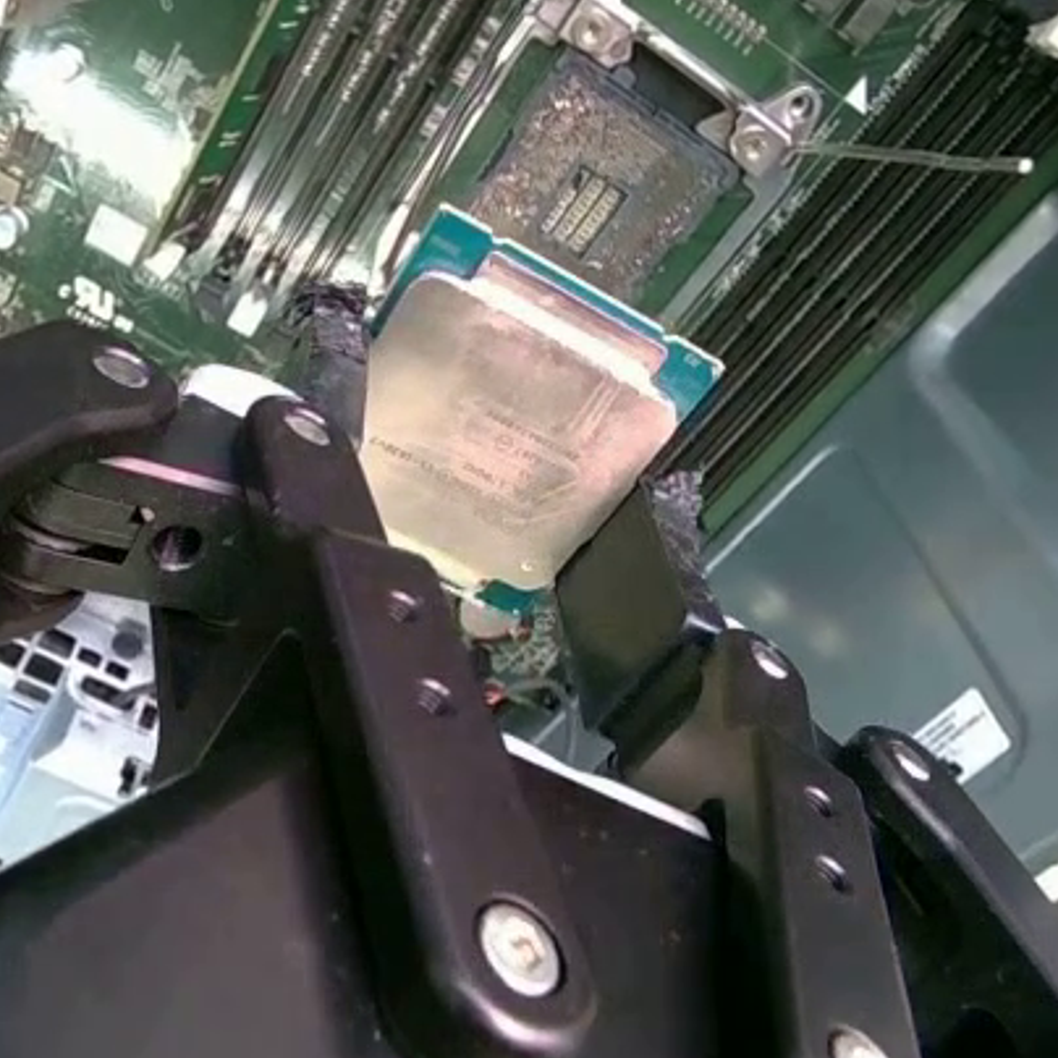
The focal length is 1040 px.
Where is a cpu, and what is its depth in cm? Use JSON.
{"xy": [525, 399], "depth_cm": 14.1}
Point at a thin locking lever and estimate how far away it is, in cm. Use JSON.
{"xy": [920, 158], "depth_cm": 23.8}
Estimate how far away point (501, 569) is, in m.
0.16
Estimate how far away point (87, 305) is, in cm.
27.4
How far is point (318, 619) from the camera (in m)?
0.08
